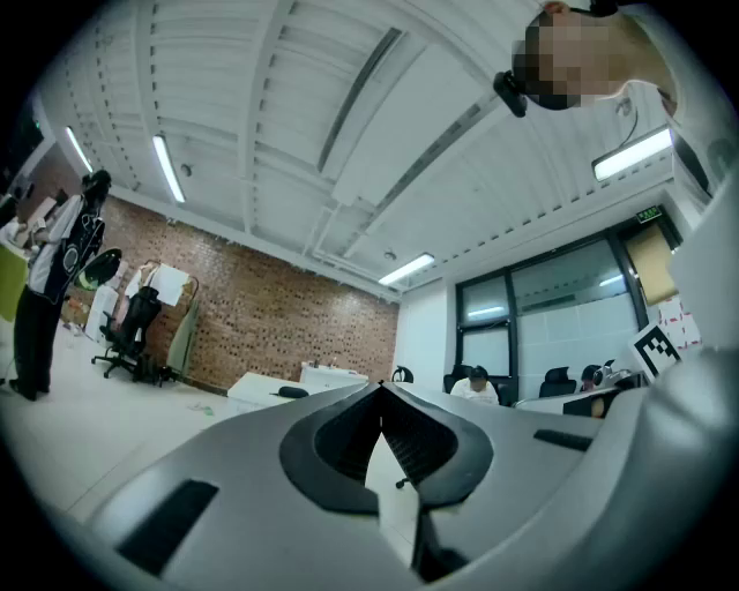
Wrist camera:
* **farther item, pixel (510, 192) vs pixel (329, 350):** Pixel (329, 350).
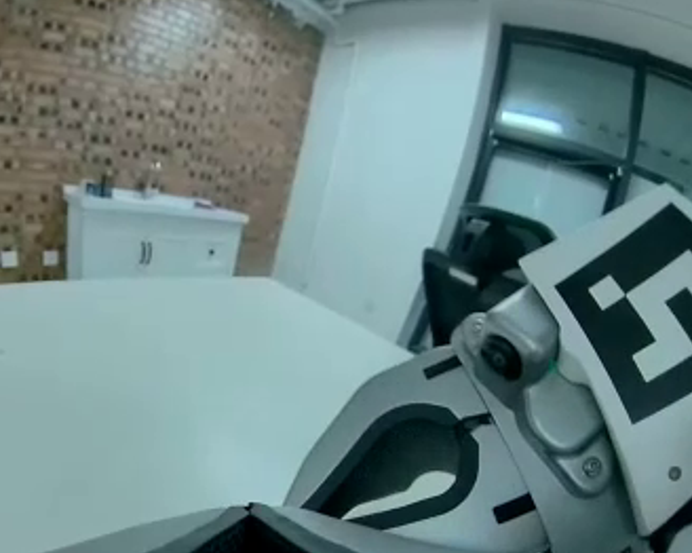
* **farther item, pixel (254, 364) vs pixel (313, 290):** Pixel (313, 290).
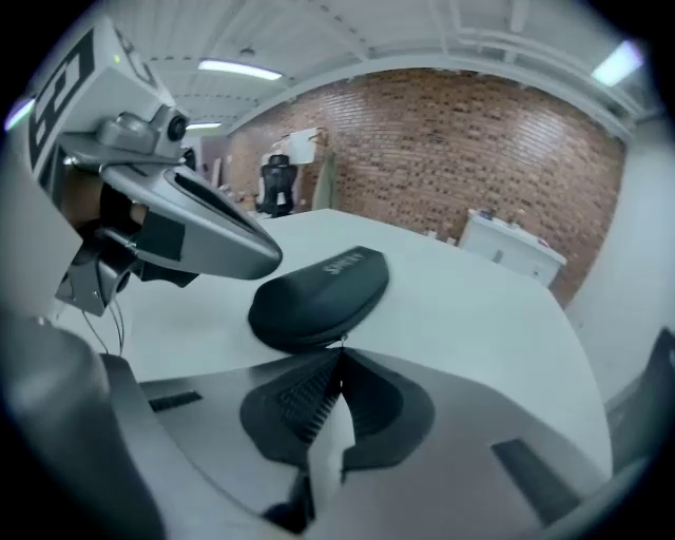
* **farther item, pixel (455, 268) vs pixel (263, 153):** Pixel (263, 153).
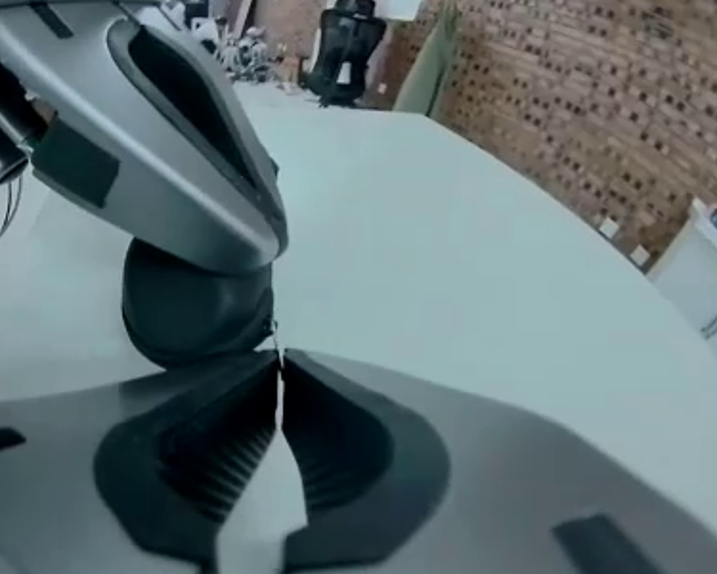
* **farther item, pixel (325, 69) vs pixel (381, 100):** Pixel (381, 100).
